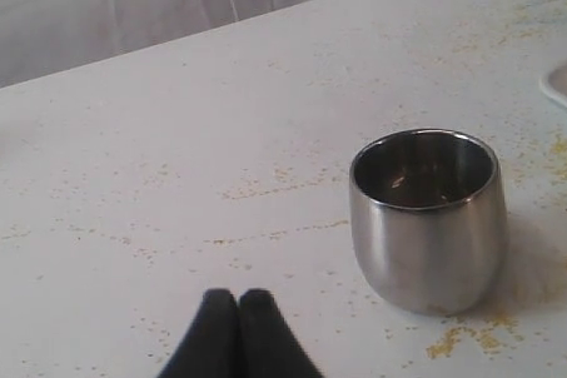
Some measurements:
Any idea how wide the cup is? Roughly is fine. Approximately 7 centimeters.
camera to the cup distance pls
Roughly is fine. Roughly 27 centimeters.
